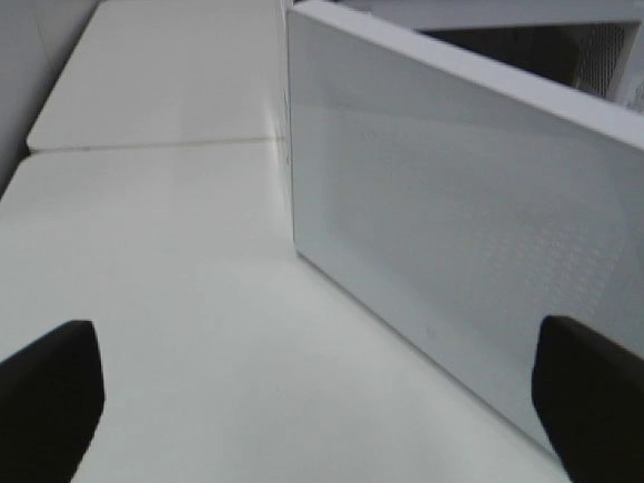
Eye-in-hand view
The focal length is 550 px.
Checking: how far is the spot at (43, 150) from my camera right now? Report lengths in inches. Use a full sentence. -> Looking through the camera, the spot at (43, 150) is about 27.9 in away.
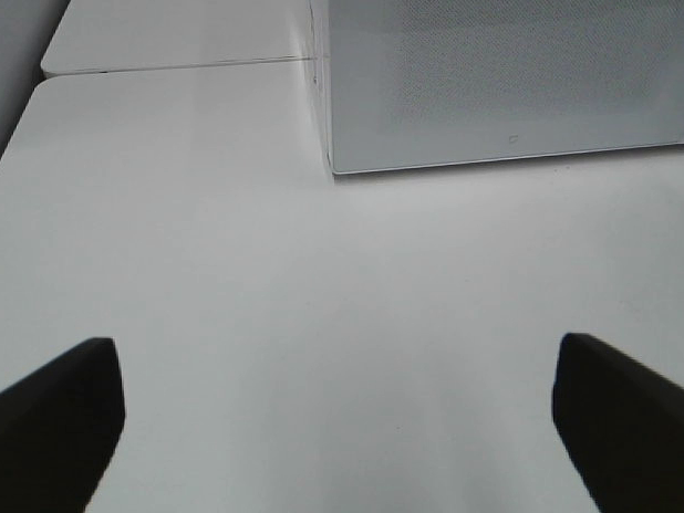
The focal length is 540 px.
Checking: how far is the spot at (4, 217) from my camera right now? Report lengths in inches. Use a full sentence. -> Looking through the camera, the spot at (4, 217) is about 20.2 in away.
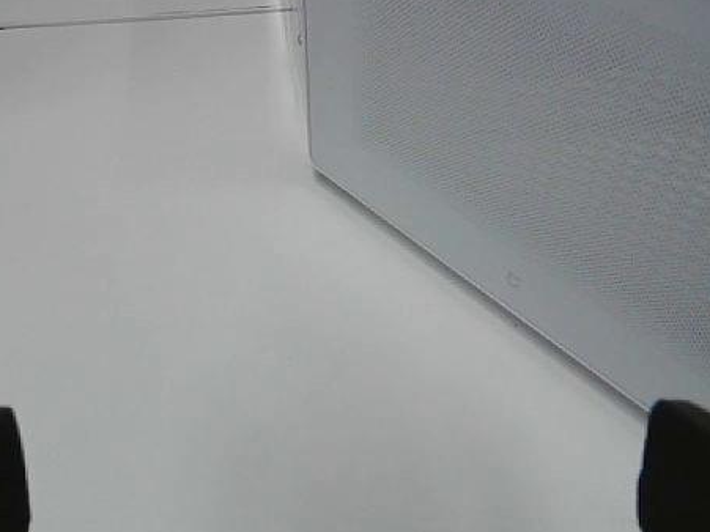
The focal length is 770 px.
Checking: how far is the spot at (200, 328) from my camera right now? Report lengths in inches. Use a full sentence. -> Looking through the camera, the spot at (200, 328) is about 17.9 in away.
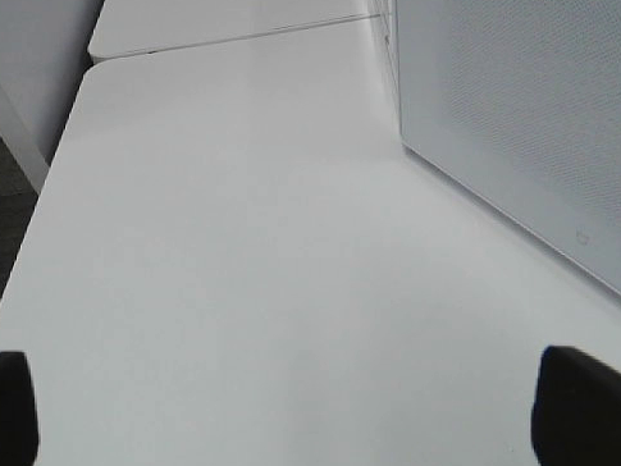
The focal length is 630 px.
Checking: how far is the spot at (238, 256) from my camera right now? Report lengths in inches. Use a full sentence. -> Looking through the camera, the spot at (238, 256) is about 19.0 in away.
